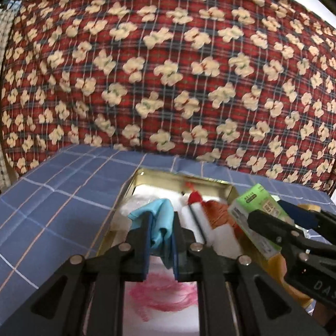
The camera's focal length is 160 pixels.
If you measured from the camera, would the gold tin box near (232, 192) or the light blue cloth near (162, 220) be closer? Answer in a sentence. Measured from the camera, the closer of the gold tin box near (232, 192) and the light blue cloth near (162, 220) is the light blue cloth.
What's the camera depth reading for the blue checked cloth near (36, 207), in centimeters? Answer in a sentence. Measured from the camera, the blue checked cloth near (36, 207) is 21.2cm away.
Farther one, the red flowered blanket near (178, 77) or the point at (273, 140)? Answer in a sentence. Seen from the camera, of the red flowered blanket near (178, 77) and the point at (273, 140) the further one is the point at (273, 140).
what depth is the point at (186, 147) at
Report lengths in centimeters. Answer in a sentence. Relative to the camera, the point at (186, 147) sits at a depth of 47.9cm.
